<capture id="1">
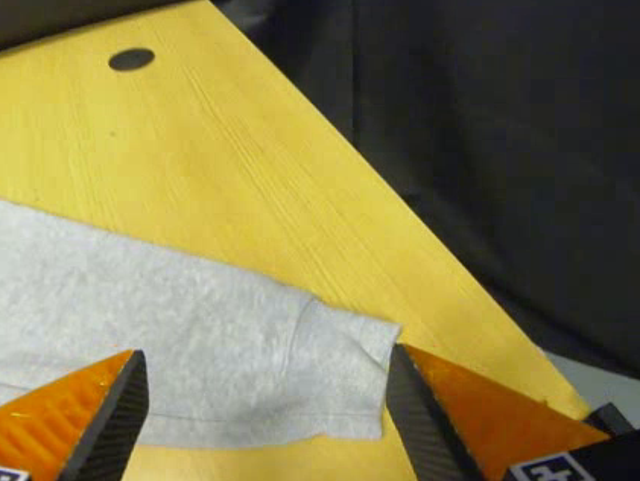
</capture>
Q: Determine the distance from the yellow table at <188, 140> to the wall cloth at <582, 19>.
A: ~48.9 cm
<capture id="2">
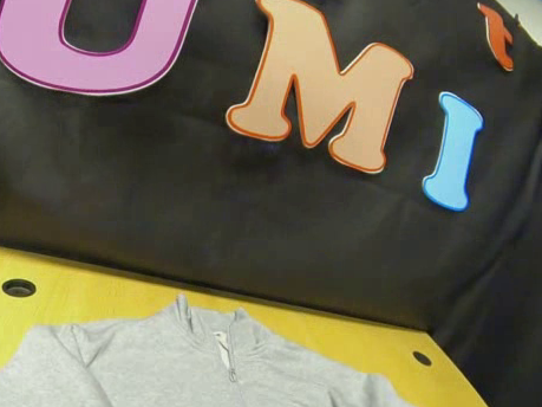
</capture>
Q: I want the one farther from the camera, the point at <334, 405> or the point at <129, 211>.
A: the point at <129, 211>
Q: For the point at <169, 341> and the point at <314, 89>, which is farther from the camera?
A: the point at <314, 89>
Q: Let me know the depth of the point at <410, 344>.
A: ~75.8 cm
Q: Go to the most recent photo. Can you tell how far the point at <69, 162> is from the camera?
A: ~50.7 cm
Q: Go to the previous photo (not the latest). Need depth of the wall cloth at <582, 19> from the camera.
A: ~47.6 cm
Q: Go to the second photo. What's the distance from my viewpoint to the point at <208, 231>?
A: ~61.1 cm
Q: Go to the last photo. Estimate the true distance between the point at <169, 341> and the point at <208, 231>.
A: ~22.5 cm
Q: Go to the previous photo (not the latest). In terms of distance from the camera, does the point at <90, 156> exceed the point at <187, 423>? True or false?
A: true
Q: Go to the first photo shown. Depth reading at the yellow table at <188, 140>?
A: ~41.8 cm
